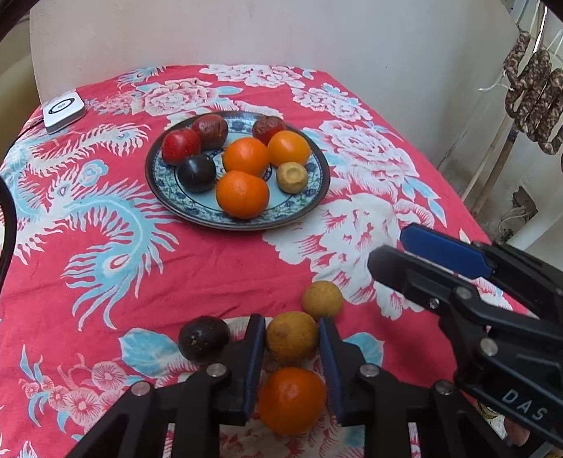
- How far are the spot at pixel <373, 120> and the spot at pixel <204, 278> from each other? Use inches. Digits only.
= 13.6
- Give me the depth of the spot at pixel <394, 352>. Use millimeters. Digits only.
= 136
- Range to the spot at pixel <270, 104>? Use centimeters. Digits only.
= 29.7
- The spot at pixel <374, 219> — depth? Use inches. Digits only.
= 7.9
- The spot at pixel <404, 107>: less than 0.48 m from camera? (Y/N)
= N
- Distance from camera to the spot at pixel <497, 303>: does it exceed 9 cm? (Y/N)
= Y
